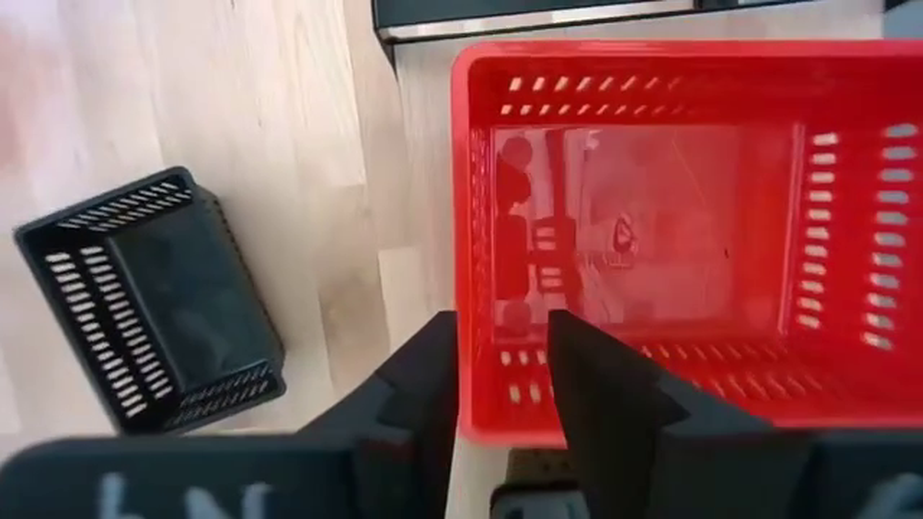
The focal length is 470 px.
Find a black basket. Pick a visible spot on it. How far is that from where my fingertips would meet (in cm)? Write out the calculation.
Where the fingertips would meet: pixel (505, 340), depth ≈ 10.9 cm
Black basket: pixel (133, 254), depth ≈ 33.0 cm
Forward = object depth - fingertip depth = 33.0 - 10.9 = 22.1 cm
Right of the fingertips ≈ -24.4 cm
Down from the fingertips ≈ -2.3 cm
Total distance = √(forward² + right² + down²) = √(22.1² + (-24.4)² + (-2.3)²) = 33.0 cm
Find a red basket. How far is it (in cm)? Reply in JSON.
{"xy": [690, 193], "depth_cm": 28.0}
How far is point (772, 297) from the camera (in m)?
0.286
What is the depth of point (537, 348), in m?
0.280
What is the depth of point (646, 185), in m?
0.279
